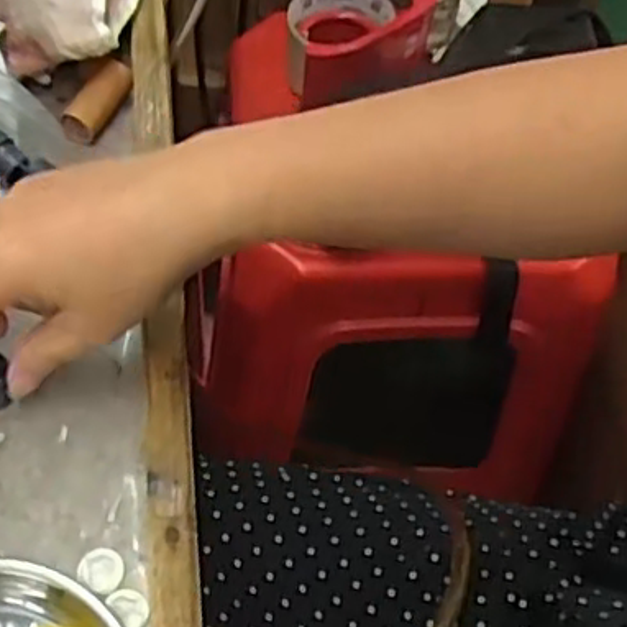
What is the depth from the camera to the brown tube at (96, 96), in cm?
52.7
